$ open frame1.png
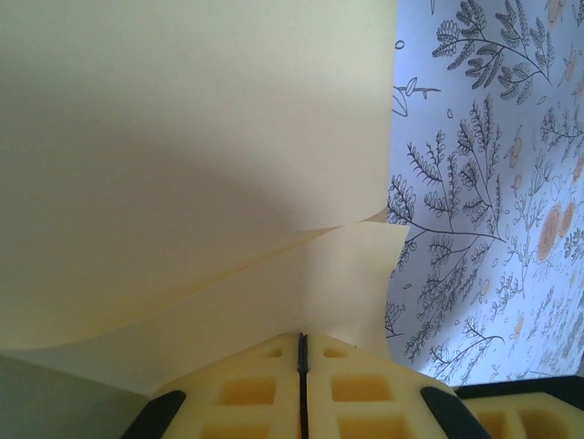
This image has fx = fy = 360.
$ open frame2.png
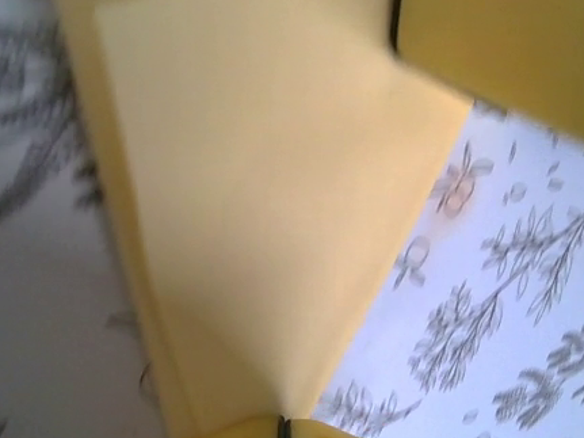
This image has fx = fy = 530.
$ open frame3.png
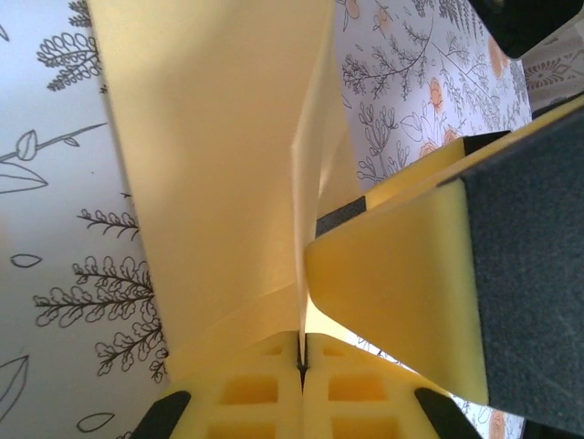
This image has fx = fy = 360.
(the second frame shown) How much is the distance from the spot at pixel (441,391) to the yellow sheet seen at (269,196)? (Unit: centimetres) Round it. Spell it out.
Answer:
Seven centimetres.
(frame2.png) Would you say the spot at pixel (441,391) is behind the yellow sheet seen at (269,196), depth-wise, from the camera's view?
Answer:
Yes.
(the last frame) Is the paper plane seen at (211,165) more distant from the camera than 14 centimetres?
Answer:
No.
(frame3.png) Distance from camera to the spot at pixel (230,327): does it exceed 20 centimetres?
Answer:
No.
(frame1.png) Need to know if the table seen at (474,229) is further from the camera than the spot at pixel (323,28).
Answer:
Yes.
